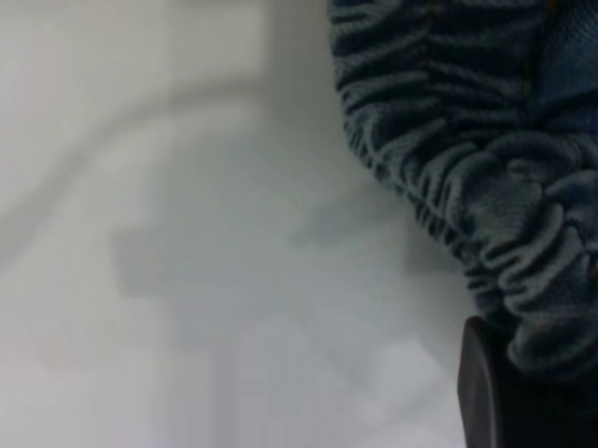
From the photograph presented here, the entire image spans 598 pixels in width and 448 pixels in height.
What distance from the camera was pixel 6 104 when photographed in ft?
0.45

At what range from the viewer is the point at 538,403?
0.311ft

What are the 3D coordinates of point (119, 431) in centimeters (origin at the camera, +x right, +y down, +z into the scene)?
(-5.3, 5.7, 16.3)

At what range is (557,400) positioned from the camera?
99 mm

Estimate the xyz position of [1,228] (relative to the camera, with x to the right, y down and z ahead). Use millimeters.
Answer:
(-77, -1, 146)

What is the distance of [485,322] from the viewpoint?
0.401 feet

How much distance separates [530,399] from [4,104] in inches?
5.12

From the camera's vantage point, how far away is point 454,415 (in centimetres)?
16.6

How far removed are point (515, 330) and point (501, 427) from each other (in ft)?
0.11

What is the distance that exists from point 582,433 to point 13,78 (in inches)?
5.43

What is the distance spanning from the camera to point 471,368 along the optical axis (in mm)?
121

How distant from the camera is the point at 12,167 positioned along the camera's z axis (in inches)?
5.59

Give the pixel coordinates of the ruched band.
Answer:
[486,187]

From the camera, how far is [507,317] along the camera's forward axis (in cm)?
11.9
